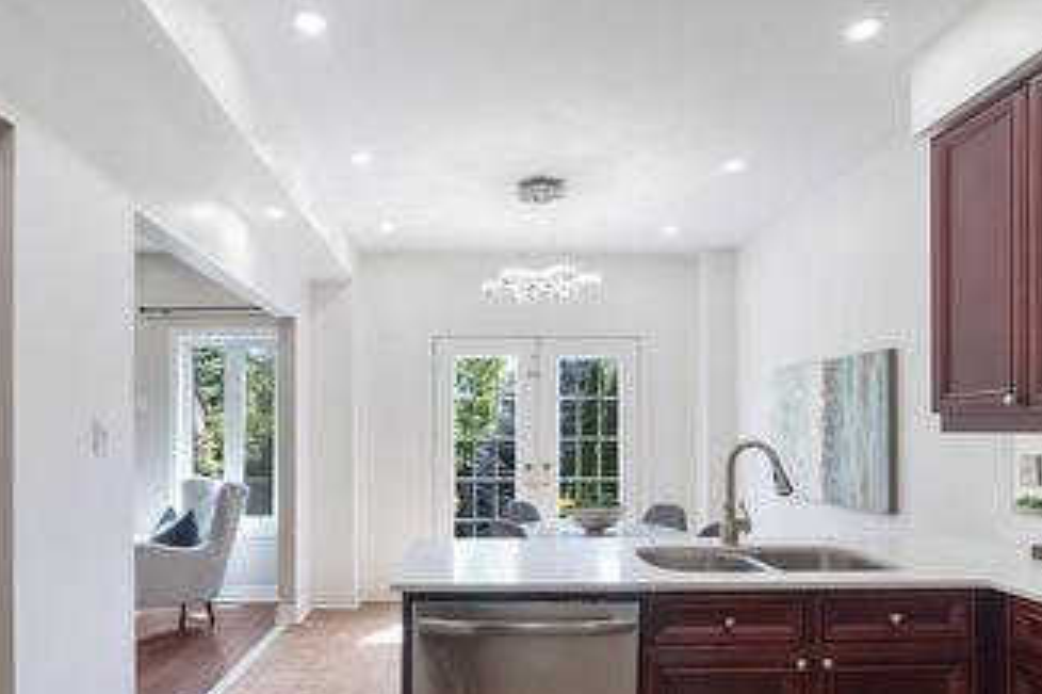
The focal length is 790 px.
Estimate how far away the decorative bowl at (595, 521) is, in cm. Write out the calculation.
Edges: (567, 516), (622, 515)
True size ≈ 30.9 cm
Size in pixels = √((622 − 567)² + (516 − 515)²) = 55 px
Depth = focal length × true size ÷ size in pixels = 790 × 30.9 ÷ 55 = 443.8 cm
